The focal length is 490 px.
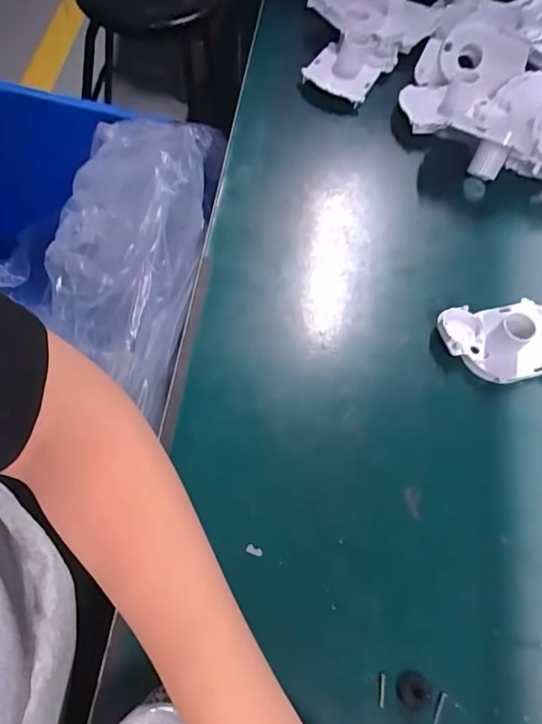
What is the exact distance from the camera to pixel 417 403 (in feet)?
1.29

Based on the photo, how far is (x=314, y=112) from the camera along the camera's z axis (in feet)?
1.79

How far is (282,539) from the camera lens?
0.32m

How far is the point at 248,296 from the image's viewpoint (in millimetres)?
435

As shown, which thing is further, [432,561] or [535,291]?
[535,291]

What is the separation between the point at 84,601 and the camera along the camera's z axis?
1.203 ft

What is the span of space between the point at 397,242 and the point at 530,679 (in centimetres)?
35.4

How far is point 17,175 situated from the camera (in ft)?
3.42

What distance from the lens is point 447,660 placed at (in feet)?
0.98

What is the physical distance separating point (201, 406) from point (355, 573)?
0.534 ft

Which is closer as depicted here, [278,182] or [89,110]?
[278,182]

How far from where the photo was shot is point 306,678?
0.28m

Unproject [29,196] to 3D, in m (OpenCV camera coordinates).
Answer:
(-0.524, -0.341, 1.073)

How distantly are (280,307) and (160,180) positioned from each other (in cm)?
13.7

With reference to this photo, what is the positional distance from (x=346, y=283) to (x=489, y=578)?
0.25 m

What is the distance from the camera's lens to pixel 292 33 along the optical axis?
59.4cm

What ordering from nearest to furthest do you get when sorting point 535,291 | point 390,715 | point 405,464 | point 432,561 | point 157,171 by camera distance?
point 390,715, point 432,561, point 405,464, point 157,171, point 535,291

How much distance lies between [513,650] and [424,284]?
0.29 m

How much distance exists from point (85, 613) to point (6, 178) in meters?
0.99

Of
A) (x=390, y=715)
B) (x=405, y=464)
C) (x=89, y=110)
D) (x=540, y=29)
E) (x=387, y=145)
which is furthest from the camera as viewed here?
(x=89, y=110)

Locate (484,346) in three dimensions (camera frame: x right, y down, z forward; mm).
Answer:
(165, -6, 412)

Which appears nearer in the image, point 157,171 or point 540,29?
point 157,171

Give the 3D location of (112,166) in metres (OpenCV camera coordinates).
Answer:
(-0.162, -0.187, 0.513)
